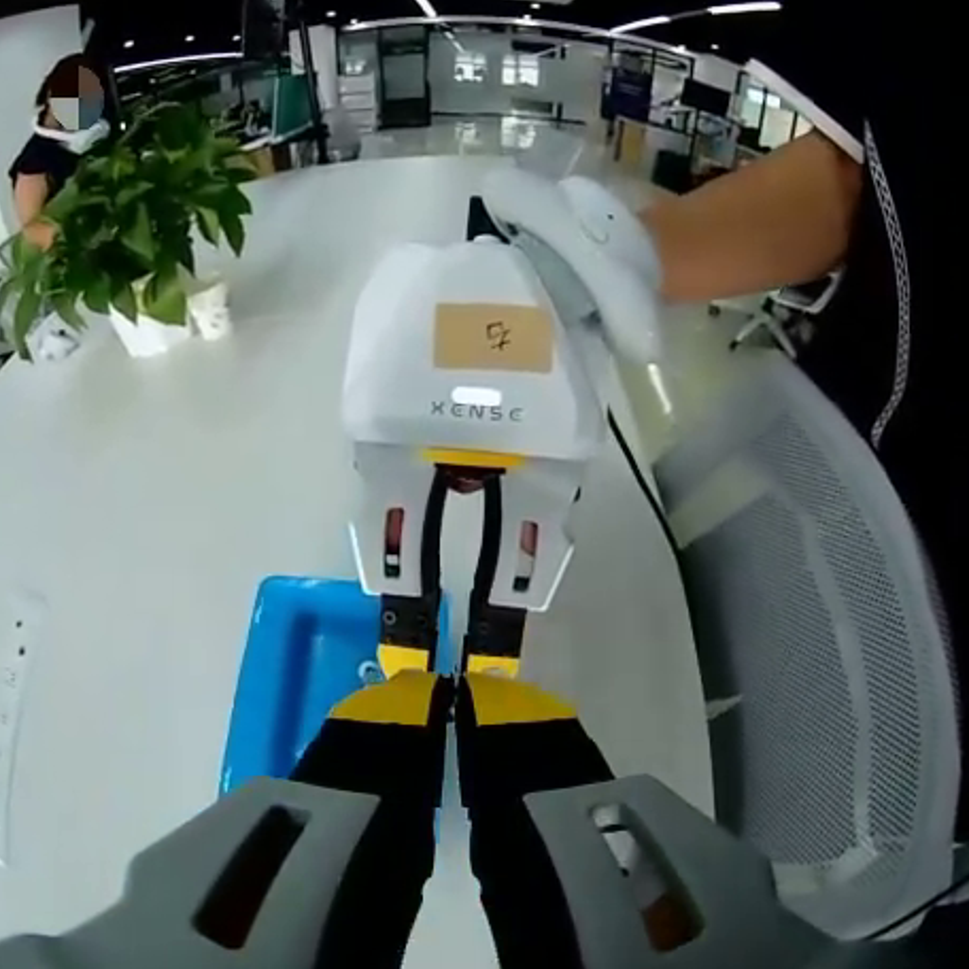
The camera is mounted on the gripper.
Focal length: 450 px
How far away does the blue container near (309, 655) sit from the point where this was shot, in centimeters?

About 28.3 cm from the camera.

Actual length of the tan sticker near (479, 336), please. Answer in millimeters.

I make the tan sticker near (479, 336) about 25 mm.

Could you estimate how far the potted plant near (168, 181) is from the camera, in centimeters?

Around 36.2 cm.

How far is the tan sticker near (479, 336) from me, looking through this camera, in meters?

I'd estimate 0.092 m.

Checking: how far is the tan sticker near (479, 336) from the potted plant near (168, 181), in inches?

20.8 in or so.

